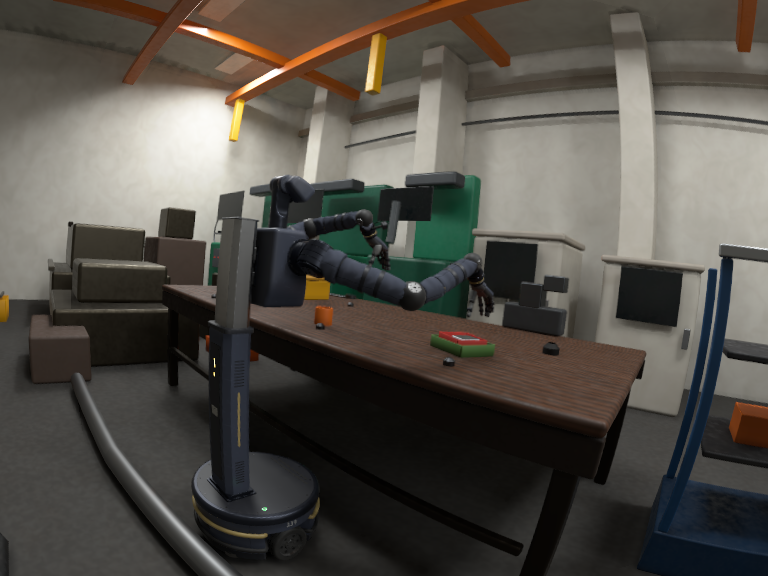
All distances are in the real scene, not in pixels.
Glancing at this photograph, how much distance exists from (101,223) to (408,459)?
7.211 meters

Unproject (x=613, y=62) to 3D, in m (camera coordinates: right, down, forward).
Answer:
(3.488, -3.427, 4.690)

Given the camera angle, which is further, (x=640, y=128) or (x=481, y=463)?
(x=640, y=128)

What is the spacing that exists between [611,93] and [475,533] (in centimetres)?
604.3

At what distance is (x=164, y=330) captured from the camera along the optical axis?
349.3 cm

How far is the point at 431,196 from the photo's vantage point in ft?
14.208

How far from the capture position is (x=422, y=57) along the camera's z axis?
20.887 feet

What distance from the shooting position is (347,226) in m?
1.659

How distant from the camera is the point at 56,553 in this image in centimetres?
90.4

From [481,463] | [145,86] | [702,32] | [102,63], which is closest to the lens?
[481,463]

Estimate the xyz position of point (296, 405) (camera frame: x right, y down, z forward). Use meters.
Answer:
(-0.695, 0.933, 3.027)

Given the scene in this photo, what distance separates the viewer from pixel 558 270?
374.4 cm

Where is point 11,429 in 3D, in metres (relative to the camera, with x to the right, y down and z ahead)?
(-2.274, 0.864, 1.567)

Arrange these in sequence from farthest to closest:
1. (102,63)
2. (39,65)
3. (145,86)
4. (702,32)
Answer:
(145,86)
(102,63)
(39,65)
(702,32)

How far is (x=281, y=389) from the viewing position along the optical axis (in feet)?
11.010

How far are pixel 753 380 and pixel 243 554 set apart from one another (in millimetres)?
5741

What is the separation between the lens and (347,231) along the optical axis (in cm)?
642.4

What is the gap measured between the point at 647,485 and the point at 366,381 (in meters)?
2.004

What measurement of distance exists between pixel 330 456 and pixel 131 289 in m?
3.102

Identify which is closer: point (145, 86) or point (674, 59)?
point (674, 59)

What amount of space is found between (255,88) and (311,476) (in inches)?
298.68

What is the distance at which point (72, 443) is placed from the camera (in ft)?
5.566

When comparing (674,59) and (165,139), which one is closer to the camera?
(674,59)
